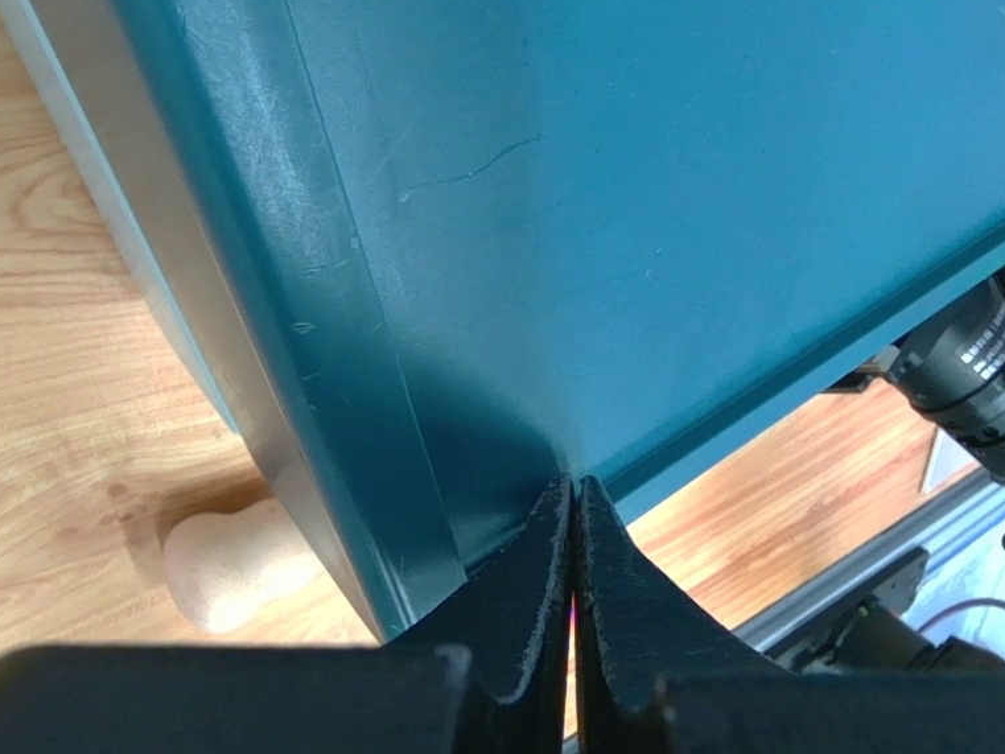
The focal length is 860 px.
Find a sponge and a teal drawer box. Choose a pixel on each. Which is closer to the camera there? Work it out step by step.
Sponge: pixel (225, 565), depth ~ 26.9 cm
Teal drawer box: pixel (752, 137), depth ~ 13.8 cm
Compare the depths: 13.8 < 26.9
Closer: teal drawer box
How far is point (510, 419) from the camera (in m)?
0.13
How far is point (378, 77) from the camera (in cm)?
9.5
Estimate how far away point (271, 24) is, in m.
0.08
